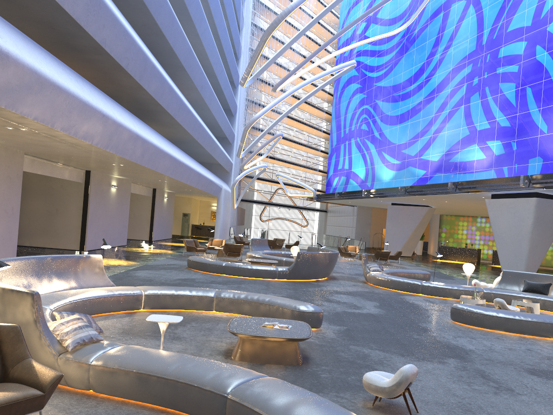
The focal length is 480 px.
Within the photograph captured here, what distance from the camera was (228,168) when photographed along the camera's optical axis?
4133 centimetres

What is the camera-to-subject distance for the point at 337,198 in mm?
39310

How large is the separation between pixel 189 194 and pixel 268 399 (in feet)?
108

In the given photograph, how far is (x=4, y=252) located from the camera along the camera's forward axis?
14.3 m

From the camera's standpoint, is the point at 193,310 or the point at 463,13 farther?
the point at 463,13

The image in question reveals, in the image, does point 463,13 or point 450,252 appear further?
point 450,252

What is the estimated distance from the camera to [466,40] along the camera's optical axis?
90.3ft

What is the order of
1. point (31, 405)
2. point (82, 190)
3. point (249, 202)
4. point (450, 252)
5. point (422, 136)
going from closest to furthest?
point (31, 405), point (82, 190), point (422, 136), point (450, 252), point (249, 202)

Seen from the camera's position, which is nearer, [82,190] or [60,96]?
[60,96]

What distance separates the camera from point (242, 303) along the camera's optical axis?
9157mm

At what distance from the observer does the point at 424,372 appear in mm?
6482

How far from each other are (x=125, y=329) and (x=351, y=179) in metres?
34.8

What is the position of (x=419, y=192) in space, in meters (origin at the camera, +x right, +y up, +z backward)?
(8.86, 1.97, -29.68)

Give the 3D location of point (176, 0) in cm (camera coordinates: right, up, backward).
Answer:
(-466, 1037, -2227)

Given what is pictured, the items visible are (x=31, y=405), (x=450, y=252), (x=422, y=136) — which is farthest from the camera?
(x=450, y=252)

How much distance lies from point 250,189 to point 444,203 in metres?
22.7

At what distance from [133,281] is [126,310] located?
4059 mm

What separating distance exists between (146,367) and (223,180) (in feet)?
130

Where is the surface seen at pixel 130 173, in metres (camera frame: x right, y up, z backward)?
(-6.16, 2.15, -20.27)

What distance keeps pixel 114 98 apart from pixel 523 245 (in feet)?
65.8

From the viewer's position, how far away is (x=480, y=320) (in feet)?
32.2

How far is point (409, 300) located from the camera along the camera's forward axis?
13.3 metres

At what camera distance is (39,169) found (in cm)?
1662
